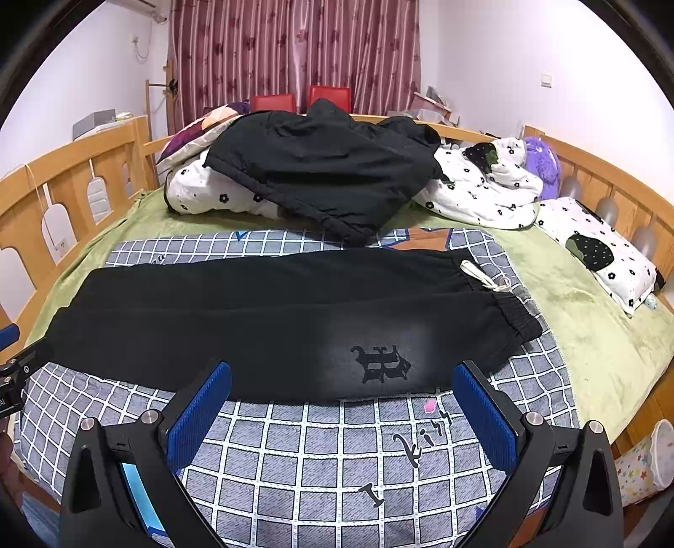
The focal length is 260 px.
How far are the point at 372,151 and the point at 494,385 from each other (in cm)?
51.7

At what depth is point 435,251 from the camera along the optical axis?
19.92 inches

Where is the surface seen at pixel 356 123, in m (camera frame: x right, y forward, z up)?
(0.039, 0.612, 0.450)

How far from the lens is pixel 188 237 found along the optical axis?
1.780ft

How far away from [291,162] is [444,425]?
0.561 metres

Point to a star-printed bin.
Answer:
(644, 463)

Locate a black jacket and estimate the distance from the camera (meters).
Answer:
(324, 168), 0.522 meters

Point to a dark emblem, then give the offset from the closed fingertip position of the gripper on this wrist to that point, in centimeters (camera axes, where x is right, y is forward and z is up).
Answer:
(381, 362), offset (4.8, 17.9, -5.5)

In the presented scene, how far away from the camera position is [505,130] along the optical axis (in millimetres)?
1202

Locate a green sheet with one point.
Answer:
[590, 320]

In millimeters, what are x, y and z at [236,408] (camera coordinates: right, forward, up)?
(-126, 271, -145)

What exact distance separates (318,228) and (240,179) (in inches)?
8.63

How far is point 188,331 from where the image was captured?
0.323 m

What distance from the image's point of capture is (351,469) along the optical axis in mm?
222

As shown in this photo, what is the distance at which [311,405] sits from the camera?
28.3 centimetres

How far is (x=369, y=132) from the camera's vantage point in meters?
0.614

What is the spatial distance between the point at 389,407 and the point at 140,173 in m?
1.286

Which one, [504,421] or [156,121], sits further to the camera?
[156,121]

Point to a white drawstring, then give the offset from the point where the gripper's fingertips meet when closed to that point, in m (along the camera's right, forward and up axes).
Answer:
[484,276], offset (0.260, 0.298, 0.056)

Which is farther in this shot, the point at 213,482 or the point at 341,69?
the point at 341,69

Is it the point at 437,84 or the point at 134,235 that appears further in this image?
the point at 437,84

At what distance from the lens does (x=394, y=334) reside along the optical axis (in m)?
0.337
